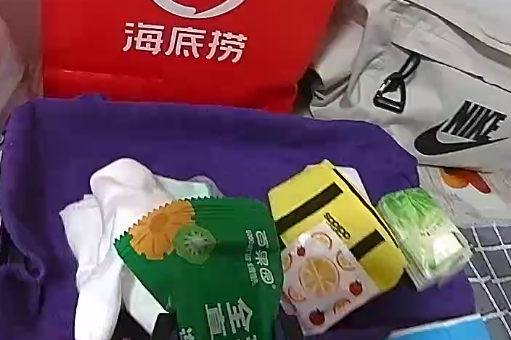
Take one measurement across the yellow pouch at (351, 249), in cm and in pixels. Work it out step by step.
Actual size ≈ 10.9 cm
Endpoints: (285, 181), (390, 289)
Apparent size = √((390 − 285)² + (289 − 181)²) = 151 px
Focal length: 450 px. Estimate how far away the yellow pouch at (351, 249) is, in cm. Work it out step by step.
Distance = focal length × actual size ÷ apparent size = 450 × 10.9 ÷ 151 = 32.5 cm
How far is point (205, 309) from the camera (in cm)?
11.8
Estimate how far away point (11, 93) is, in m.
0.33
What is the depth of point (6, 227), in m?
0.26
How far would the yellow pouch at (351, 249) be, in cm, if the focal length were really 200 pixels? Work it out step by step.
Distance = focal length × actual size ÷ apparent size = 200 × 10.9 ÷ 151 = 14.4 cm
